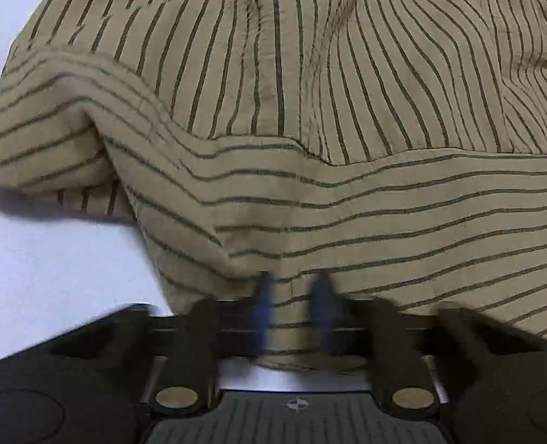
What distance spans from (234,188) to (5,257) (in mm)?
108

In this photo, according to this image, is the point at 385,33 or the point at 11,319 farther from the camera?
the point at 385,33

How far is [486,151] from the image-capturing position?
0.681 feet

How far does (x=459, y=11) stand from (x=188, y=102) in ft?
0.70

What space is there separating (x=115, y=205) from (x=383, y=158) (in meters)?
0.13

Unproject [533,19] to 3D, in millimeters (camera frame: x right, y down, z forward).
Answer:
(235, -180, 273)

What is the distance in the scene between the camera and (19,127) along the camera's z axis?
5.38 inches

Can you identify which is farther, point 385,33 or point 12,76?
point 385,33

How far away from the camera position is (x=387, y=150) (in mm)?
197

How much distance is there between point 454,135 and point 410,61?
5.5cm

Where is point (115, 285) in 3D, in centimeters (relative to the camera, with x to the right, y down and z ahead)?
(-6.6, 2.7, 15.8)

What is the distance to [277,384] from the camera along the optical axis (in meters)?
0.16

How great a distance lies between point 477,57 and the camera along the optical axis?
23.1 cm

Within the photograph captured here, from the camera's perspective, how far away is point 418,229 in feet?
0.57

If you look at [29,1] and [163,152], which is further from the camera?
[29,1]

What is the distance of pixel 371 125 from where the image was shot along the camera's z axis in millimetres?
200

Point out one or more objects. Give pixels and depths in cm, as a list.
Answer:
- pale bed (41, 262): 15.2 cm

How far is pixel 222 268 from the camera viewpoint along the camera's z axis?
15.1 cm
